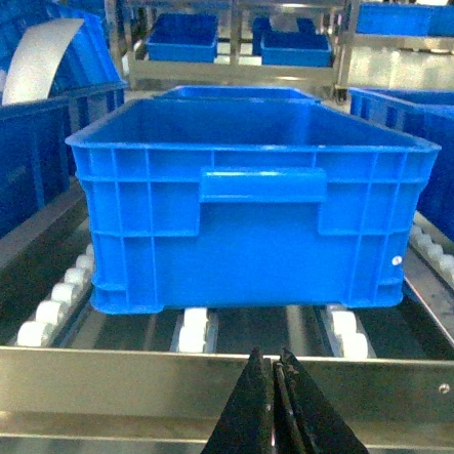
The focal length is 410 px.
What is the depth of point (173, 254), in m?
0.367
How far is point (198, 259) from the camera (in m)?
0.372
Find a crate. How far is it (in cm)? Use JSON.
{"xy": [227, 203], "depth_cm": 34.7}
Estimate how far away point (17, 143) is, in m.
0.537
